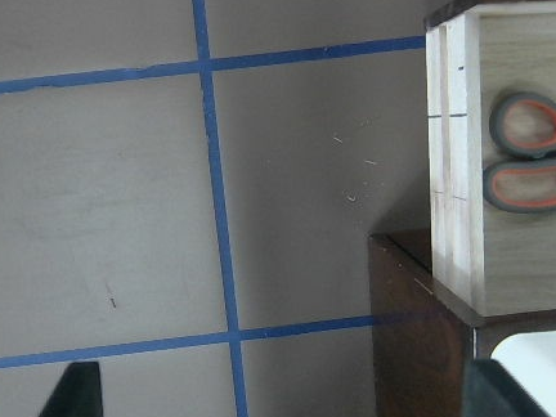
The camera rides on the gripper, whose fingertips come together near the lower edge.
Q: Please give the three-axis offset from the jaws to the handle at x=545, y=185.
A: 7.6 in to the right, 1.7 in up and 9.4 in forward
